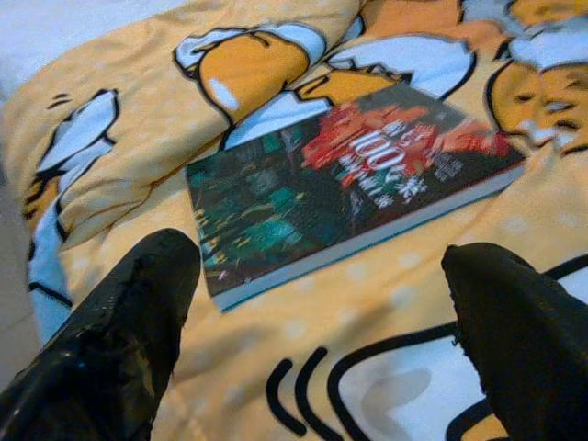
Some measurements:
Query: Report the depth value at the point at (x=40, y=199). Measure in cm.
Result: 34.5 centimeters
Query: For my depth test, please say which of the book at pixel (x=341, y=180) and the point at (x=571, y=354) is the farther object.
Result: the book at pixel (x=341, y=180)
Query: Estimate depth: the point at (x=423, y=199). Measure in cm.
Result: 21.6 centimeters
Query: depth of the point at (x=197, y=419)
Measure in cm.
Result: 18.8 centimeters
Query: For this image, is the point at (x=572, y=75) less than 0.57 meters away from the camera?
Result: yes
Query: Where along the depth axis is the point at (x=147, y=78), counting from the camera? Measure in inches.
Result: 15.0 inches
